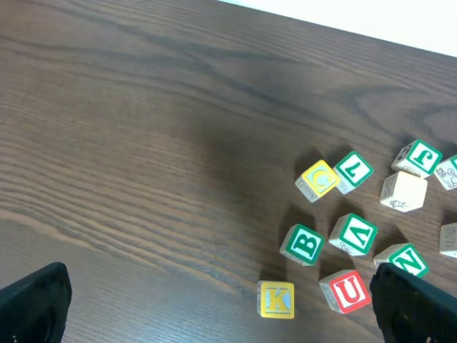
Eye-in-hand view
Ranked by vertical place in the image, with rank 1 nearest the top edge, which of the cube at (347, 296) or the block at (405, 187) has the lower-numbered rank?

the block

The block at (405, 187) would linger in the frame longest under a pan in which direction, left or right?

right

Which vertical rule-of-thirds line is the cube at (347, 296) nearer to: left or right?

right

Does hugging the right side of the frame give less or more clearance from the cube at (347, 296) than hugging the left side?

less

